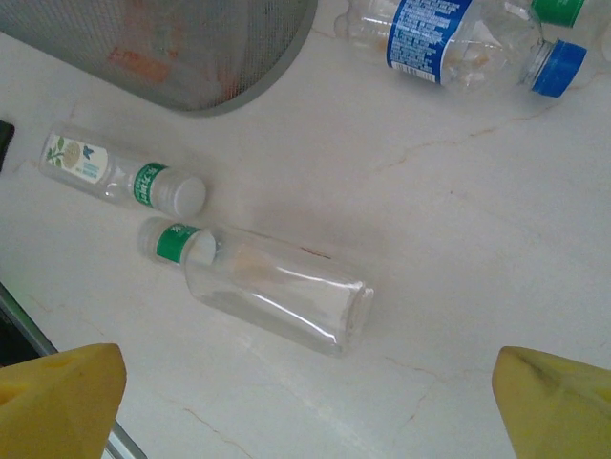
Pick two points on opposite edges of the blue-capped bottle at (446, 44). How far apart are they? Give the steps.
Real span ≈ 14.6 cm
Edge pixels: (346, 39), (585, 51)
Apparent span = √((585 − 346)² + (51 − 39)²) = 239 px
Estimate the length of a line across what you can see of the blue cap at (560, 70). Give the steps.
Real span ≈ 1.9 cm
Edge pixels: (546, 63), (574, 77)
Apparent span = √((574 − 546)² + (77 − 63)²) = 31 px
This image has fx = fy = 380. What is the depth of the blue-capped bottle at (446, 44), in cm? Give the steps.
Distance = focal length × real span ÷ apparent span = 380 × 14.6 ÷ 239 = 23.2 cm
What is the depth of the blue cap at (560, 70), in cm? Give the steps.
Distance = focal length × real span ÷ apparent span = 380 × 1.9 ÷ 31 = 23.3 cm
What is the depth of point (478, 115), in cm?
27.3
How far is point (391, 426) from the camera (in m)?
0.27
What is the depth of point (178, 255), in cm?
29.5
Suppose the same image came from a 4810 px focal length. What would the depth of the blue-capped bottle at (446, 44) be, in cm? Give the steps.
Distance = focal length × real span ÷ apparent span = 4810 × 14.6 ÷ 239 = 293.8 cm
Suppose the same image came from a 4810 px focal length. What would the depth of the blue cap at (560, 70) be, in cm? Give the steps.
Distance = focal length × real span ÷ apparent span = 4810 × 1.9 ÷ 31 = 294.8 cm
